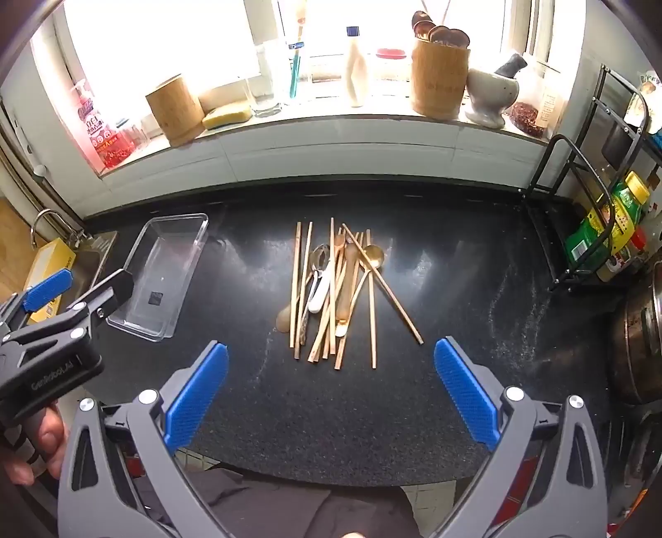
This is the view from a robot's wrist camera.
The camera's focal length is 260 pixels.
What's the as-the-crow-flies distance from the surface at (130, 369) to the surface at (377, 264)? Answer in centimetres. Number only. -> 52
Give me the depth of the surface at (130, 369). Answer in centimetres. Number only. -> 36
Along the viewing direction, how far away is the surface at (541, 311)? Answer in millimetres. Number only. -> 342
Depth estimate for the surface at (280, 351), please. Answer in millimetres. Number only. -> 365
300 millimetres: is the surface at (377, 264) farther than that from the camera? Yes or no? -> Yes.
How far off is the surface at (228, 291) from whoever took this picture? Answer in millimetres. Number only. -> 425
